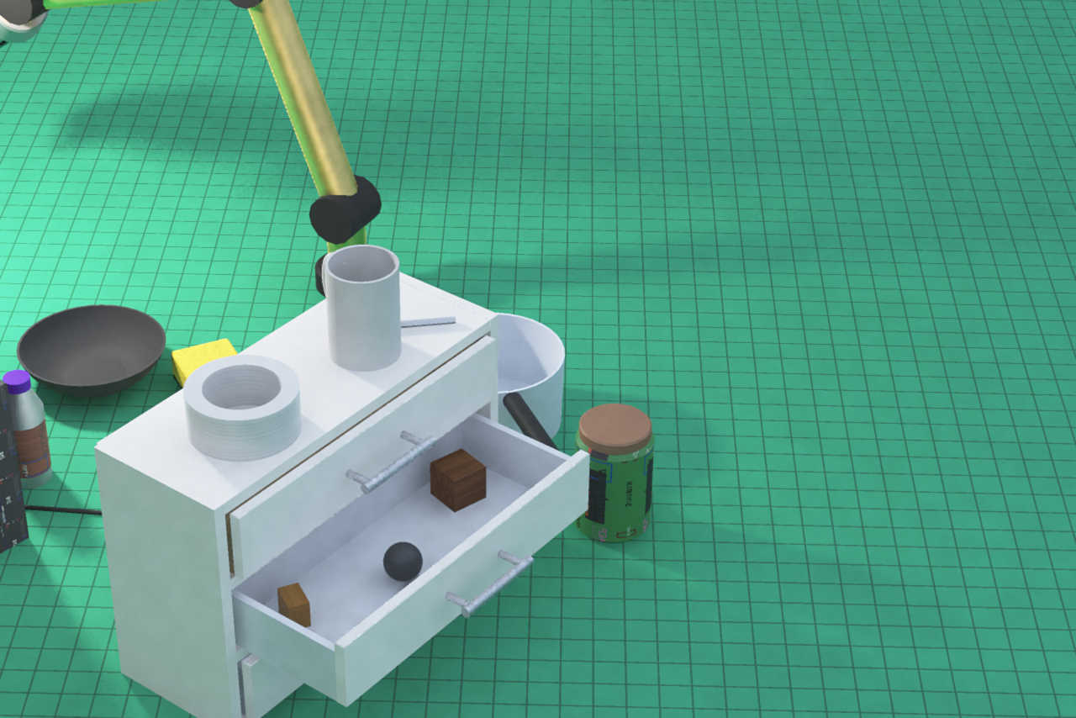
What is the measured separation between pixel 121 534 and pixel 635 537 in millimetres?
596

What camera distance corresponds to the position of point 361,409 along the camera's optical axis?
217.6 cm

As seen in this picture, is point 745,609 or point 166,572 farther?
point 745,609

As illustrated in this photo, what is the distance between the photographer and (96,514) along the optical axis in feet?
8.16

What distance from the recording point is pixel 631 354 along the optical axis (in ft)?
9.10

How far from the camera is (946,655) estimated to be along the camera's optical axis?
2315 mm

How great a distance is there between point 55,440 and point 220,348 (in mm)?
232

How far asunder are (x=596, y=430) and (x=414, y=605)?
1.226 ft

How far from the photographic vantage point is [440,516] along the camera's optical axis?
2.32 m

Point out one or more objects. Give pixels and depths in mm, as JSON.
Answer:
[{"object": "ball", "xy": [403, 562], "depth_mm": 2210}]

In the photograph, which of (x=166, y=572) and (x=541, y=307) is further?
(x=541, y=307)

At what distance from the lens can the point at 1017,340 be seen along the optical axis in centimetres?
281.2

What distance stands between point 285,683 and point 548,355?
613mm

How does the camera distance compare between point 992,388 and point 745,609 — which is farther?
point 992,388

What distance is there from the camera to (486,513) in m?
2.33

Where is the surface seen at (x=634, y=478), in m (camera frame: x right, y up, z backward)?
(0.104, -0.130, -2.411)

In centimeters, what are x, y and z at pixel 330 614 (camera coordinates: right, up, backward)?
(-20.4, -25.2, -219.3)

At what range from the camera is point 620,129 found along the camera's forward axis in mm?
3266
